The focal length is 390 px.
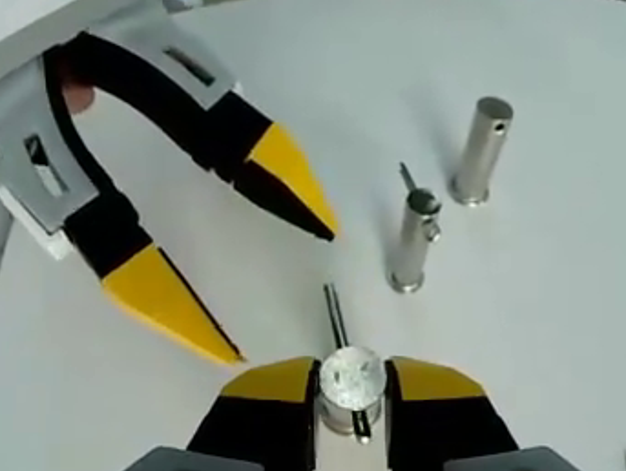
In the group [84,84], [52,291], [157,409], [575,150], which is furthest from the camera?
[575,150]

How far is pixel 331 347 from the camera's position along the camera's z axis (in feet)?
0.576

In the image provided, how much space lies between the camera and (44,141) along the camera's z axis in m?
0.101

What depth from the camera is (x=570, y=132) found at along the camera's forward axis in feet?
0.805

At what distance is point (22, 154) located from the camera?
3.78 inches

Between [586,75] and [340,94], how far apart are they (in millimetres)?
258

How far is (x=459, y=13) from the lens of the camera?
36.4cm

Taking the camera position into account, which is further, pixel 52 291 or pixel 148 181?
pixel 148 181

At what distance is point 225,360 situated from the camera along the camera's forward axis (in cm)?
11.7

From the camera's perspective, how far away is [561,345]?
16.1cm

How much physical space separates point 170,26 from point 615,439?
0.282 meters

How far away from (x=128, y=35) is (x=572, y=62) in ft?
1.305

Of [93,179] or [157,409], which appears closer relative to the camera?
[93,179]

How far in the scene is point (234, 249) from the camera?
210 mm

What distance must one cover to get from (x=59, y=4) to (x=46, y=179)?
2.22 inches

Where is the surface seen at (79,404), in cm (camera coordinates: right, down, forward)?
(-12.1, 9.1, 16.0)

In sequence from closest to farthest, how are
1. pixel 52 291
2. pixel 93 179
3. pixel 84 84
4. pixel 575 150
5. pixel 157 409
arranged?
pixel 93 179
pixel 84 84
pixel 157 409
pixel 52 291
pixel 575 150

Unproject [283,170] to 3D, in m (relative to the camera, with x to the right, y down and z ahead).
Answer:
(-0.011, -0.024, 0.143)

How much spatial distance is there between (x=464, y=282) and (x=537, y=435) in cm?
8.9

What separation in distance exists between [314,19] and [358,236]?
0.910ft

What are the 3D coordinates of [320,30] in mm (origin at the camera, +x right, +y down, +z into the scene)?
(6, -204, 346)

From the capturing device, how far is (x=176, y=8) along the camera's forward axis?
0.782m

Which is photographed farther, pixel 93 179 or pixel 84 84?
pixel 84 84
